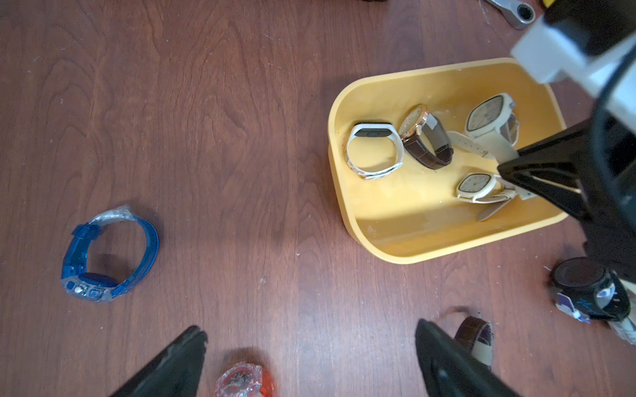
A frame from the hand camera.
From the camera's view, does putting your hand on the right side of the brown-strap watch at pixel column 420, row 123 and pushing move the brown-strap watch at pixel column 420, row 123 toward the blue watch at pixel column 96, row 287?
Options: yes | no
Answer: yes
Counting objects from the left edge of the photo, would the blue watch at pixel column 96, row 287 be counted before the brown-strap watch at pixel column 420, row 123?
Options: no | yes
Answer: yes
